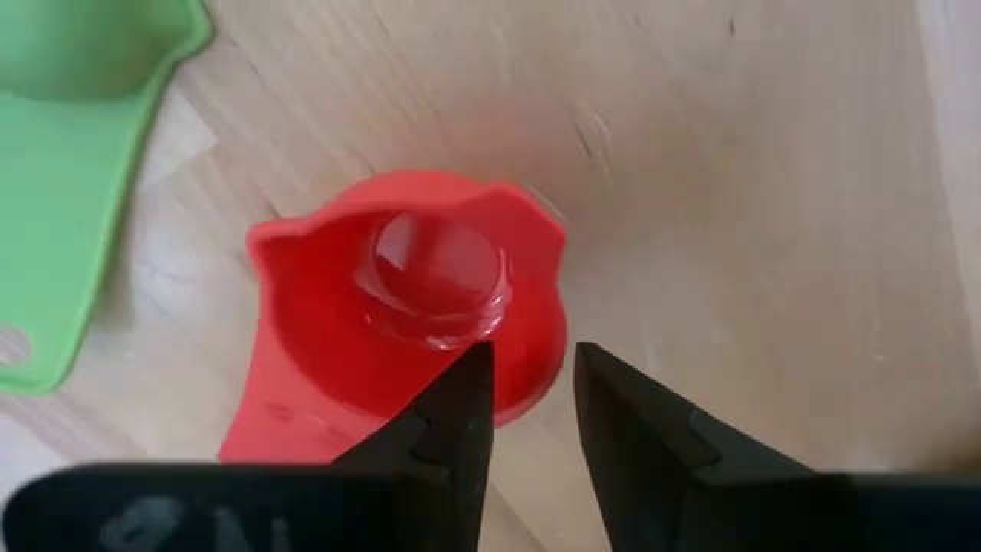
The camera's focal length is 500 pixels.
Input: Say whether the red cup at <399, 307> is less than 2 centimetres from the pincer tips. Answer yes or no.
Output: no
